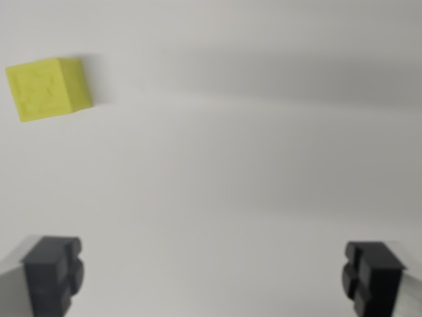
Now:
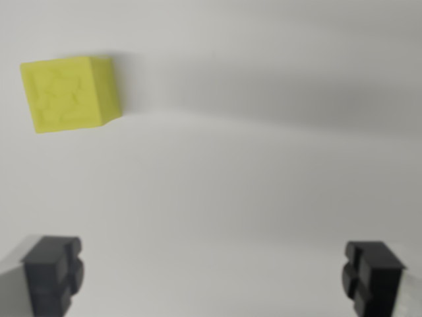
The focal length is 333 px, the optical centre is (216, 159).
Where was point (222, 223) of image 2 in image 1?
[185, 192]
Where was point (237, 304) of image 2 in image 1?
[204, 261]
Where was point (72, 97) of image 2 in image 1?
[47, 91]
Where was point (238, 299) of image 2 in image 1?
[204, 257]
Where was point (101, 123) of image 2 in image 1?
[72, 110]
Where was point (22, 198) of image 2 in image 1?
[16, 181]
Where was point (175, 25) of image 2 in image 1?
[129, 28]
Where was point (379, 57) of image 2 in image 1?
[299, 43]
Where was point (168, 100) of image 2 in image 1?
[130, 90]
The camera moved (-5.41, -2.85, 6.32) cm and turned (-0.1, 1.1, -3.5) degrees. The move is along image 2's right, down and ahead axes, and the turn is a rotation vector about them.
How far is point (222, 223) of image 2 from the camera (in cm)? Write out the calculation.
In image 1: (185, 192)
Lens distortion: small
Corrected for the turn = (185, 192) rotated by (0.1, -1.1, 3.5) degrees = (177, 189)
Disparity in x = 177 - 222 = -45 px
Pixels from centre = 177 - 216 = -39 px
Depth = (focal length * move right - pixels from centre * move ahead) / disparity = (333 * (-5.41) - (-39) * 6.32) / (-45) = (-1801.53 - (-246.48)) / (-45) = -1555.05 / (-45) = 34.6 cm
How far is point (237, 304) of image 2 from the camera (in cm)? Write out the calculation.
In image 1: (204, 261)
Lens distortion: small
Corrected for the turn = (204, 261) rotated by (0.1, -1.1, 3.5) degrees = (191, 259)
Disparity in x = 191 - 237 = -46 px
Pixels from centre = 191 - 216 = -25 px
Depth = (focal length * move right - pixels from centre * move ahead) / disparity = (333 * (-5.41) - (-25) * 6.32) / (-46) = (-1801.53 - (-158)) / (-46) = -1643.53 / (-46) = 35.7 cm
